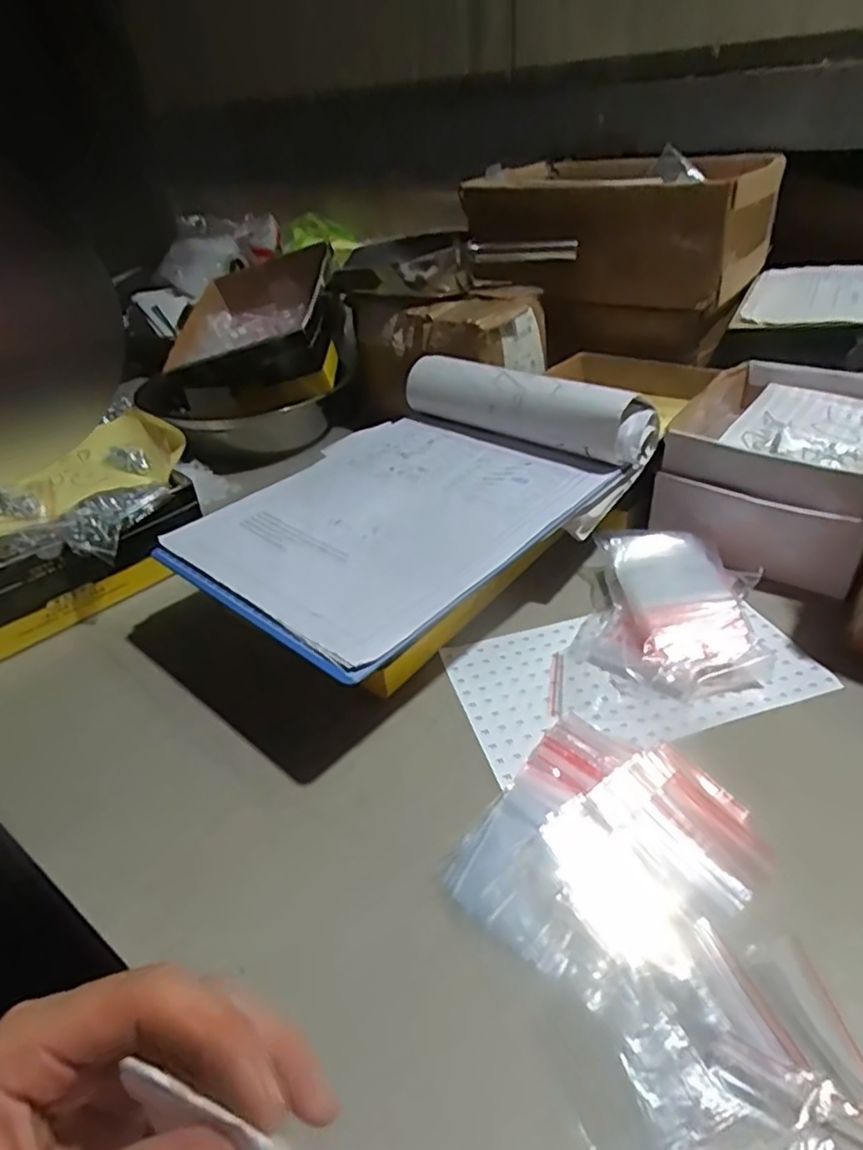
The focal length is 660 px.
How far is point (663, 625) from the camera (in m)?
0.458
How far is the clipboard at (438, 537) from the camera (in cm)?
48.1
